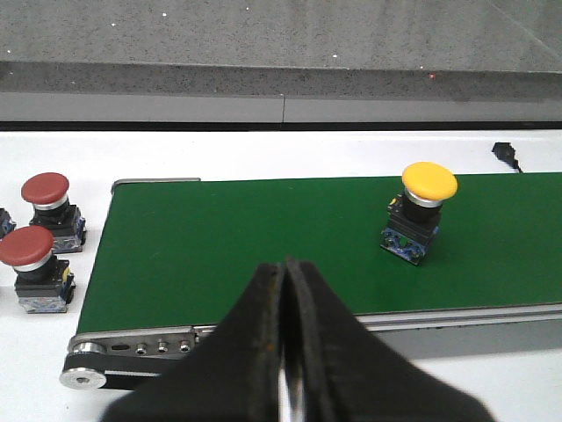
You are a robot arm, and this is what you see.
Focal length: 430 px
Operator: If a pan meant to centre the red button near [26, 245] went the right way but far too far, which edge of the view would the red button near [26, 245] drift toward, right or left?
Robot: right
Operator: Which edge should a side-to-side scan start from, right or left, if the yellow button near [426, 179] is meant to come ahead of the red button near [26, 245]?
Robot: right
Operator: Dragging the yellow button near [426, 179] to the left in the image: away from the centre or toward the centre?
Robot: toward the centre
